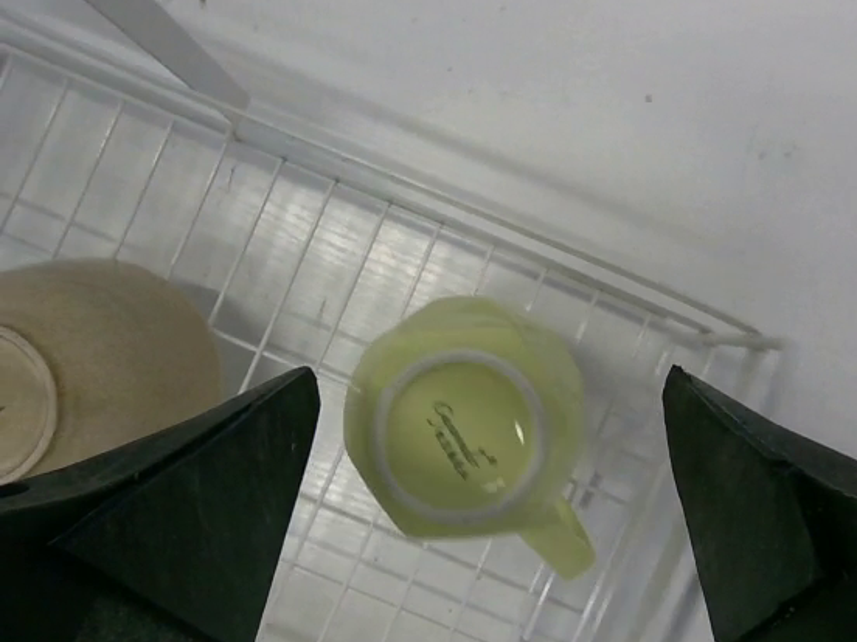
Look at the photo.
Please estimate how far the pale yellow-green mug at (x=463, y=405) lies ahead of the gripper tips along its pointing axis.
5 mm

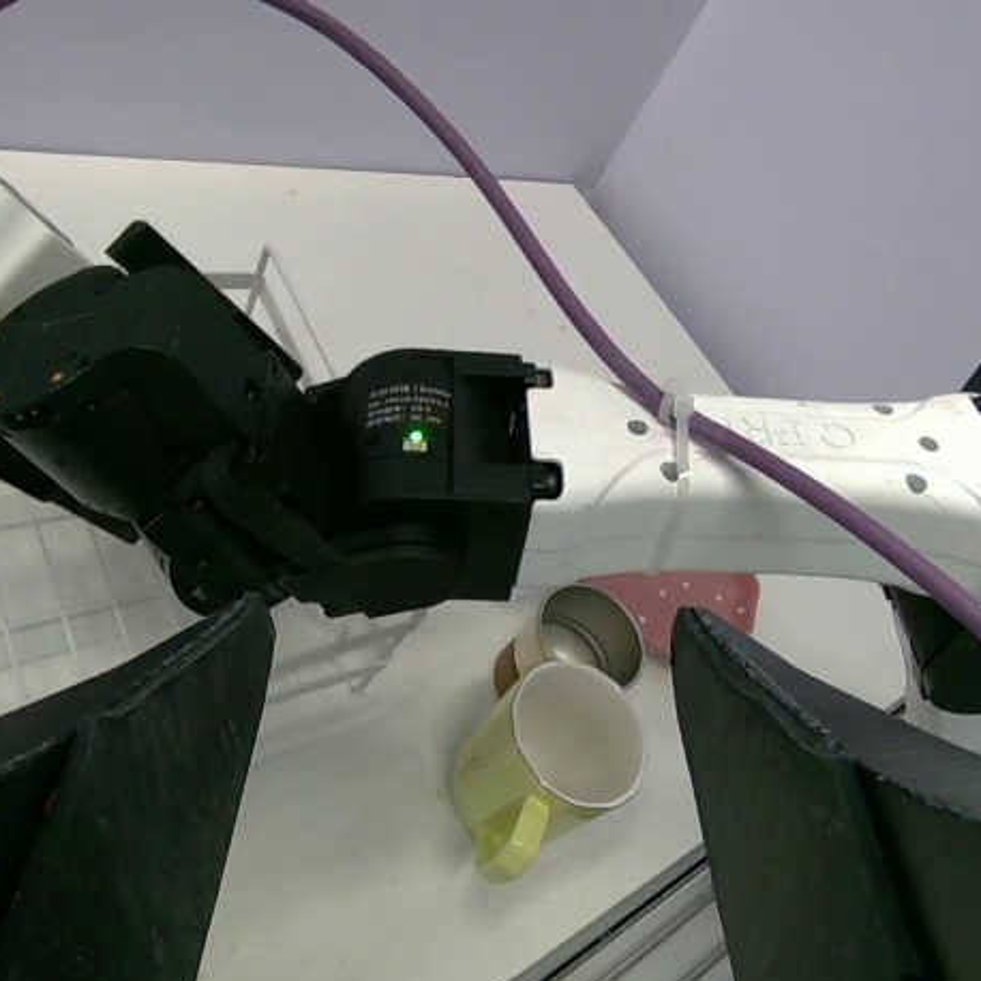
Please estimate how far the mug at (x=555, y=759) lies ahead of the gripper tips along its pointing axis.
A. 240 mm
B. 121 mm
B

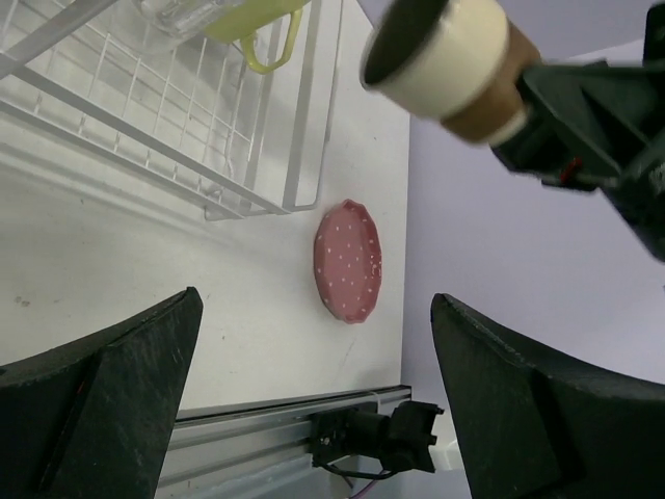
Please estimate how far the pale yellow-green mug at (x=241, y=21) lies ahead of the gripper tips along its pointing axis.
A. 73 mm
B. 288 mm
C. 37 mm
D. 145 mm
B

